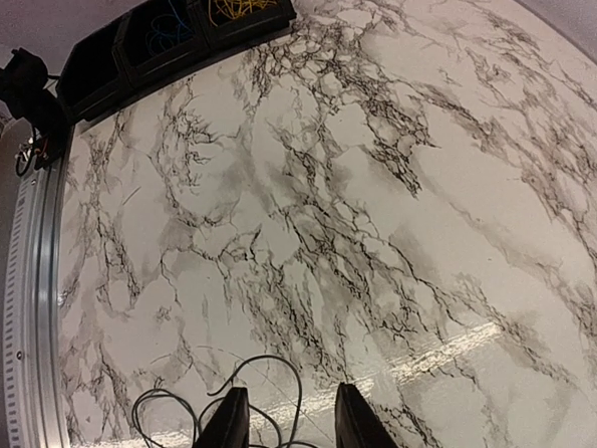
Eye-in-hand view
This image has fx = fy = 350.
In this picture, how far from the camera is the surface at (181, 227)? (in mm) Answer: 316
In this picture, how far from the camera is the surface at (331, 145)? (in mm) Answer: 316
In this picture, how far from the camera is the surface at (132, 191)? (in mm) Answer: 356
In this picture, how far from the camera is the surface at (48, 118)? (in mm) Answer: 448
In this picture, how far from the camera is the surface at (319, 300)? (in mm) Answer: 253
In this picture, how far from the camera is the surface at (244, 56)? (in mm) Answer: 421
